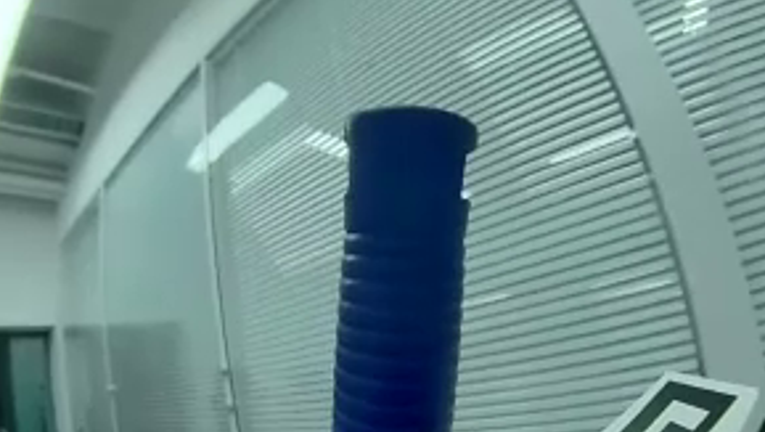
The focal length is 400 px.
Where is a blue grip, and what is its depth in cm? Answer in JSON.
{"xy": [406, 210], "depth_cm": 7.9}
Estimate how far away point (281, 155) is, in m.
1.132
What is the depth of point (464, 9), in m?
0.798
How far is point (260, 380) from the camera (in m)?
1.151
